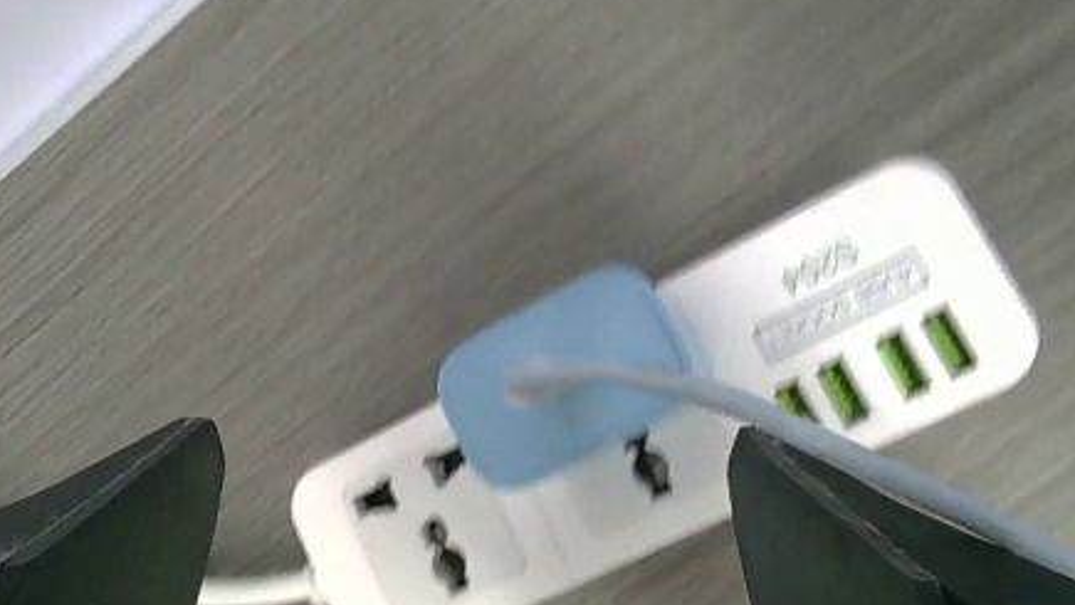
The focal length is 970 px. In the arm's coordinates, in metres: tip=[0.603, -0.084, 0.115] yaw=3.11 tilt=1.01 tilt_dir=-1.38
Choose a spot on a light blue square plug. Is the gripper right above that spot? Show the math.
Light blue square plug: pixel (609, 314)
Going straight down, the gripper lands at: (510, 452)
Gap right in the image: about 0.017 m
Gap up in the image: about 0.024 m
Image right, in the arm's axes = (cos(yaw), sin(yaw)) = (cos(3.11), sin(3.11)) = (-1.000, 0.032)
Image up, in the arm's axes = (-sin(yaw), cos(yaw)) = (-0.032, -1.000)
Move = gap right * image right + gap up * image up = 0.017 * (-1.000, 0.032) + 0.024 * (-0.032, -1.000) = (-0.018, -0.023) m
New position = tip + move = (0.603, -0.084) + (-0.018, -0.023) = (0.585, -0.107) m
Distance to move = sqrt((-0.018)^2 + (-0.023)^2) = 0.029 m
Lined up (within 0.02 m)? 0.029 >= 0.02, so no
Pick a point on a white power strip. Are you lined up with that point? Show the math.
White power strip: pixel (871, 312)
Going straight down, the gripper lands at: (510, 452)
Gap right in the image: about 0.061 m
Gap up in the image: about 0.028 m
Image right, in the arm's axes = (cos(yaw), sin(yaw)) = (cos(3.11), sin(3.11)) = (-1.000, 0.032)
Image up, in the arm's axes = (-sin(yaw), cos(yaw)) = (-0.032, -1.000)
Move = gap right * image right + gap up * image up = 0.061 * (-1.000, 0.032) + 0.028 * (-0.032, -1.000) = (-0.062, -0.026) m
New position = tip + move = (0.603, -0.084) + (-0.062, -0.026) = (0.541, -0.110) m
Distance to move = sqrt((-0.062)^2 + (-0.026)^2) = 0.067 m
Lined up (within 0.02 m)? 0.067 >= 0.02, so no
